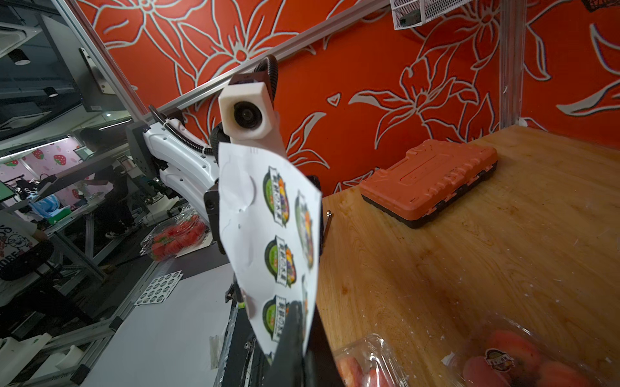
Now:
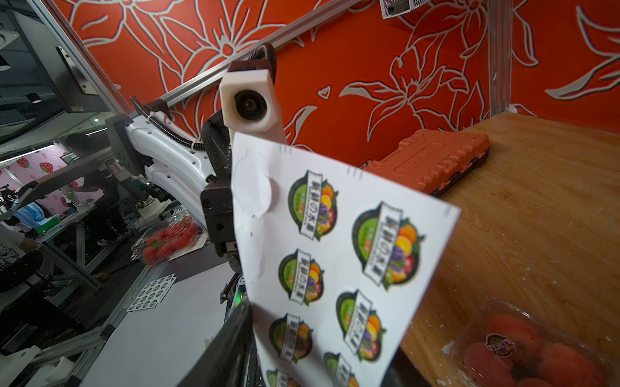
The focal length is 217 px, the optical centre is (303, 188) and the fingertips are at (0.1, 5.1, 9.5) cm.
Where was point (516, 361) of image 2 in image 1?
[514, 377]
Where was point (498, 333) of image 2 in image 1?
[498, 348]
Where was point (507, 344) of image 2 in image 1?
[506, 360]
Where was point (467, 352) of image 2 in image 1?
[466, 365]
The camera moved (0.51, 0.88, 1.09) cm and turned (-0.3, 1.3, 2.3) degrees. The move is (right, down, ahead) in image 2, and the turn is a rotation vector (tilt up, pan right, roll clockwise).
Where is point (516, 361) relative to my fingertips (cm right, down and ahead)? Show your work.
Match in image 1: (514, 377)
Lens distortion: small
Without the rotation = (514, 377) rotated by (0.3, -1.3, -2.3) degrees = (511, 363)
Parallax in x = 511 - 516 = -5 px, too small to triangulate
Estimated depth ≈ 21.3 cm
Right of the camera ≈ 20.9 cm
Down from the camera ≈ 15.9 cm
Offset = (right, down, depth) - fingertips = (20.9, 15.9, 21.3) - (0.1, 5.1, 9.5) = (20.8, 10.8, 11.8) cm
If I closed now, would that point be between the fingertips? no
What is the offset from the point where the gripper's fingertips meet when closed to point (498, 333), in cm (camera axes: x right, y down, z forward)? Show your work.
Match in image 1: (498, 348)
Lens distortion: small
Without the rotation = (498, 348) rotated by (0.3, -1.3, -2.3) degrees = (495, 335)
Parallax in x = 495 - 498 = -3 px, too small to triangulate
Estimated depth ≈ 23.3 cm
Right of the camera ≈ 21.0 cm
Down from the camera ≈ 14.5 cm
Offset = (right, down, depth) - fingertips = (21.0, 14.5, 23.3) - (0.1, 5.1, 9.5) = (20.9, 9.4, 13.8) cm
If I closed now, would that point be between the fingertips? no
